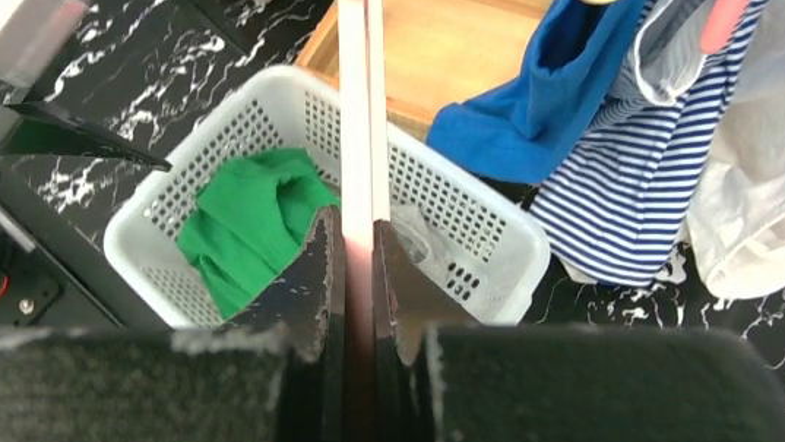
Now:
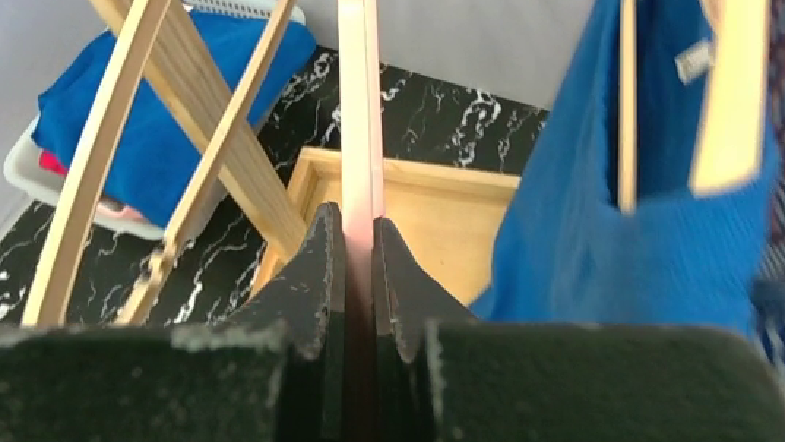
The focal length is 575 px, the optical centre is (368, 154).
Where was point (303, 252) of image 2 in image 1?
on the gripper
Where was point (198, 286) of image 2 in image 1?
[260, 41]
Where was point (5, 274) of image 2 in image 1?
[96, 8]
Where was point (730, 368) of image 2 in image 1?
on the gripper
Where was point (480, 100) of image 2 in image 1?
out of view
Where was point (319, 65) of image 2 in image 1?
out of view
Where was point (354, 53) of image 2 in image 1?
moved
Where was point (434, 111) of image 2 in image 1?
out of view
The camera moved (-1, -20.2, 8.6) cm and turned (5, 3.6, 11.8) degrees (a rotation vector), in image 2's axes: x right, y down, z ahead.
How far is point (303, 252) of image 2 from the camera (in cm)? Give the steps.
Match in image 1: it moves with the camera, so can't triangulate
Depth: about 11.4 cm
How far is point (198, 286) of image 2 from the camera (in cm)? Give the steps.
Match in image 1: (260, 41)
Lens distortion: small
Corrected for the turn = (260, 41) rotated by (-5, -3.6, -11.8) degrees = (208, 119)
Parallax in y = 119 - 286 = -167 px
Pixels from centre = 119 - 154 = -35 px
Depth = (focal length * move down - pixels from centre * move ahead) / parallax = (575 * (-20.2) - (-35) * 8.6) / (-167) = (-11615 - (-301)) / (-167) = -11314 / (-167) = 67.7 cm
